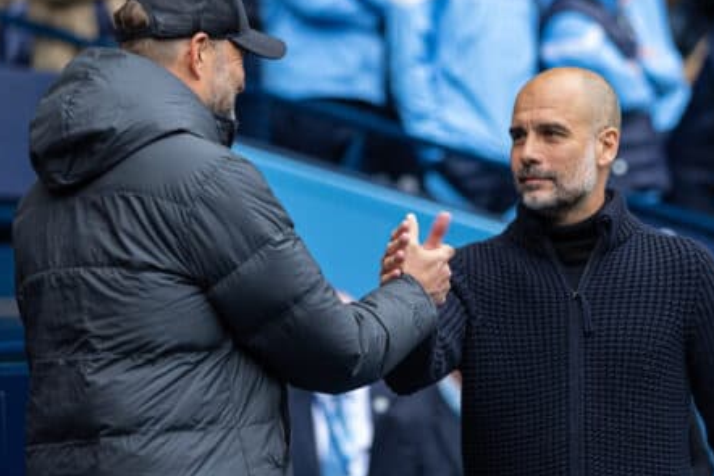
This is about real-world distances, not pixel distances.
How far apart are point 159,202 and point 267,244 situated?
8.8 inches

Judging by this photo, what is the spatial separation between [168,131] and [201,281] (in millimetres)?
306

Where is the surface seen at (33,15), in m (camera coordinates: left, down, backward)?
(1.57, -1.08, -16.48)

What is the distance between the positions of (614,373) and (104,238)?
170 cm

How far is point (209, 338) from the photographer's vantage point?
6.55 m

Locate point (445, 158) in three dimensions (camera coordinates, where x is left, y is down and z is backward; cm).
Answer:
(-42, -37, -1606)

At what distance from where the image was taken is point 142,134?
21.6 feet

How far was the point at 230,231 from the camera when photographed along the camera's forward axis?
6511 mm

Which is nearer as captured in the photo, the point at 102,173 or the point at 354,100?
the point at 102,173

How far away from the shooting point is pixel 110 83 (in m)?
6.55

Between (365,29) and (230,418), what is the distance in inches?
383

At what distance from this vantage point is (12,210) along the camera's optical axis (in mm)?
16503

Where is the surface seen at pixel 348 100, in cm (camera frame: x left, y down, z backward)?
(4, -66, -1626)

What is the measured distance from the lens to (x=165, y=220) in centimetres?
653

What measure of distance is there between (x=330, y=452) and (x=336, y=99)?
3199mm

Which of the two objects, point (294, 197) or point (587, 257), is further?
point (294, 197)

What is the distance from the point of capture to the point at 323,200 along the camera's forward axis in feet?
50.8

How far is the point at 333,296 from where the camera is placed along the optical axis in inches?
265

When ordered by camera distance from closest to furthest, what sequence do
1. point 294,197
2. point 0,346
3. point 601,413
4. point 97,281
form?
point 97,281 < point 601,413 < point 0,346 < point 294,197

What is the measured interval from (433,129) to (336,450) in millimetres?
3172

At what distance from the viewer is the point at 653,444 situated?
308 inches

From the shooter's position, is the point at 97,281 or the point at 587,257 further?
the point at 587,257

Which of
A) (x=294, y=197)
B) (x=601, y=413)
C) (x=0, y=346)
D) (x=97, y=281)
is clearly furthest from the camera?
(x=294, y=197)
